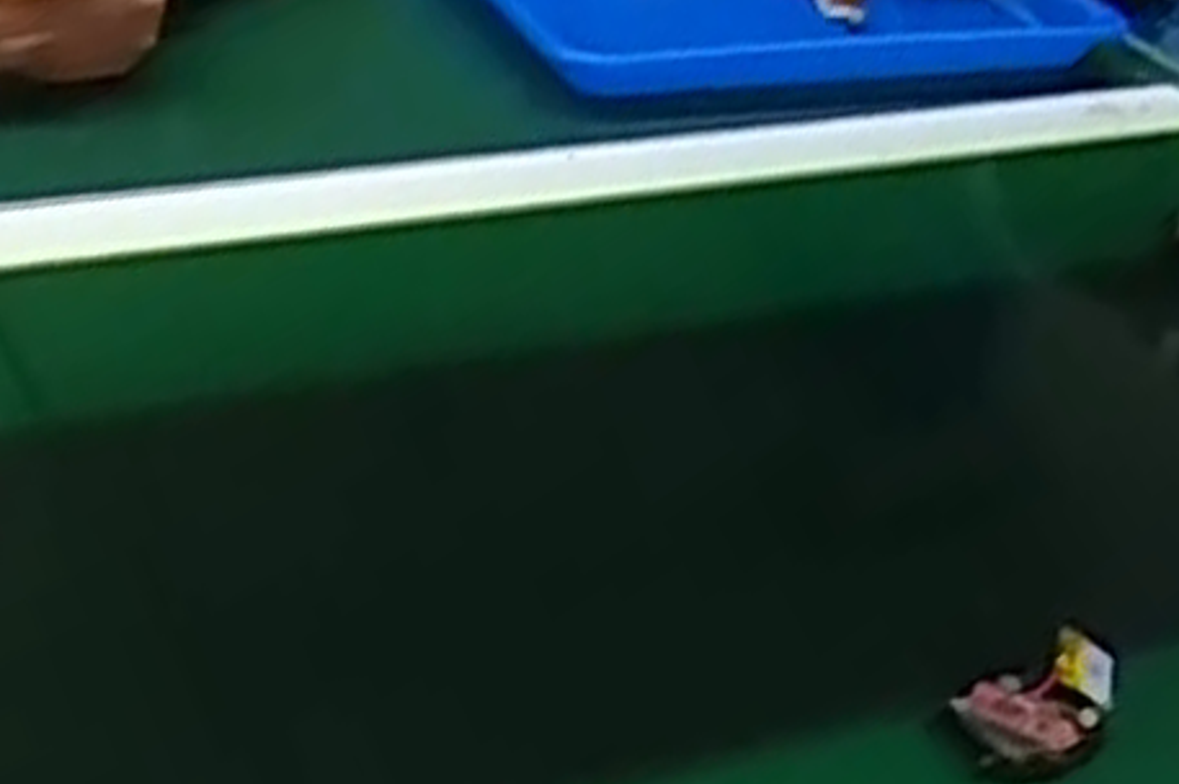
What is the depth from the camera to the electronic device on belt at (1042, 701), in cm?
54.4
